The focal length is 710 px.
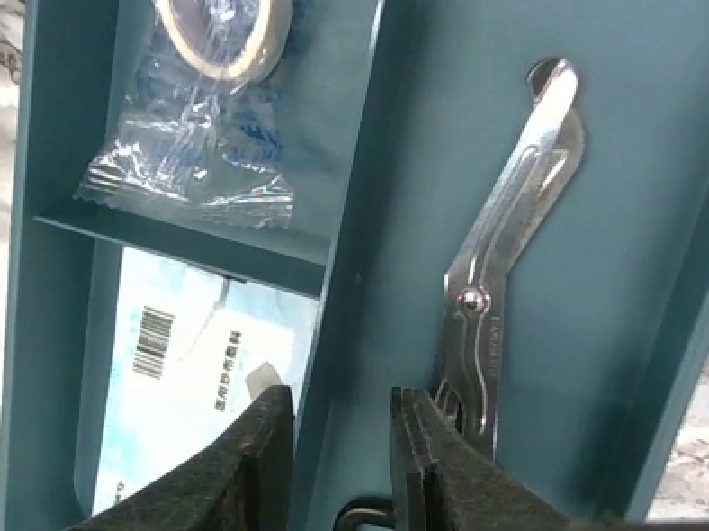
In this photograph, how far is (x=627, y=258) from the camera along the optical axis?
0.158m

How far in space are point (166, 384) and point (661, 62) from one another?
0.474 ft

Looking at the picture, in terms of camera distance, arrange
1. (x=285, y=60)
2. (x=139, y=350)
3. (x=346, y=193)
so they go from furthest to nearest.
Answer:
(x=139, y=350) > (x=285, y=60) > (x=346, y=193)

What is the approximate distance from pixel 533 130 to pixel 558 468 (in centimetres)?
8.2

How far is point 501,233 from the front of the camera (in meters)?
0.164

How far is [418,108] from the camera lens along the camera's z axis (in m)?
0.165

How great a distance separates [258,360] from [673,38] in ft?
0.403

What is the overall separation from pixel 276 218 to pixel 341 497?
3.29 inches

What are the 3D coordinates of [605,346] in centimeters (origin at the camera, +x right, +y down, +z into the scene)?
(5.9, 1.9, 16.3)

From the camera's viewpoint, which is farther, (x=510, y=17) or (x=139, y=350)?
(x=139, y=350)

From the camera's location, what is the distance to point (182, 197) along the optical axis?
0.155 metres

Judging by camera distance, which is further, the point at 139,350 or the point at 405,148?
the point at 139,350

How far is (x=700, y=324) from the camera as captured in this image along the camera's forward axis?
13.1cm

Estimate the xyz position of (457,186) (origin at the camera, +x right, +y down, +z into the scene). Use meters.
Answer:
(0.024, -0.018, 0.166)

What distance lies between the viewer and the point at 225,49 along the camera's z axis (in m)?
0.161

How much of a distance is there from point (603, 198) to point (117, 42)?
124 mm

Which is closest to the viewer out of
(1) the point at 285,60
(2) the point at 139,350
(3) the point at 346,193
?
(3) the point at 346,193

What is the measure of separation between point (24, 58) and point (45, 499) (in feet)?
0.389

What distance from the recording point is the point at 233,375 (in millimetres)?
187

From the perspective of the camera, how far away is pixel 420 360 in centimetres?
17.6

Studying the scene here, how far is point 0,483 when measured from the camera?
187 millimetres

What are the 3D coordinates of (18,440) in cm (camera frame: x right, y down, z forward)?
(-8.8, 4.6, 18.5)
